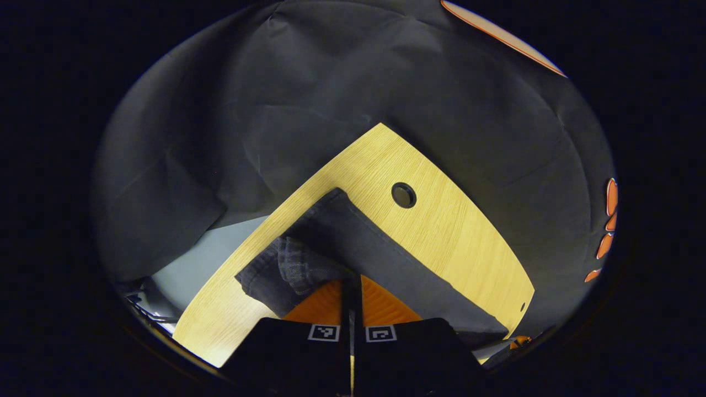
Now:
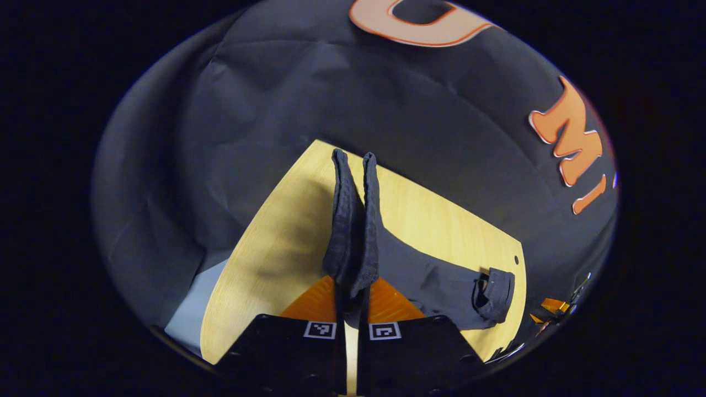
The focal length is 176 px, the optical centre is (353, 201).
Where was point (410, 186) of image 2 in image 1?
[468, 205]
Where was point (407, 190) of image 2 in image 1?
[466, 213]
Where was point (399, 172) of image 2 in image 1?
[464, 190]
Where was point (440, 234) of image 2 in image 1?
[477, 269]
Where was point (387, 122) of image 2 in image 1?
[471, 125]
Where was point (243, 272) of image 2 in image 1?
[244, 266]
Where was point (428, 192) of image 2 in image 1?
[483, 217]
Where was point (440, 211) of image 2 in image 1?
[486, 242]
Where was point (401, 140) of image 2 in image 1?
[479, 151]
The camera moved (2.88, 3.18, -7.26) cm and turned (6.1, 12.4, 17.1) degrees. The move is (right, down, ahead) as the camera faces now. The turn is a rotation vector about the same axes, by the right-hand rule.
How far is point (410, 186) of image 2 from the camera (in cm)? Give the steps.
Same point in image 1: (468, 205)
Lens distortion: too large to triangulate
Depth by eye ≈ 49.0 cm
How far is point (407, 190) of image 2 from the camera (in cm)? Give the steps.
Same point in image 1: (466, 213)
Lens distortion: too large to triangulate
Depth by eye ≈ 47.2 cm
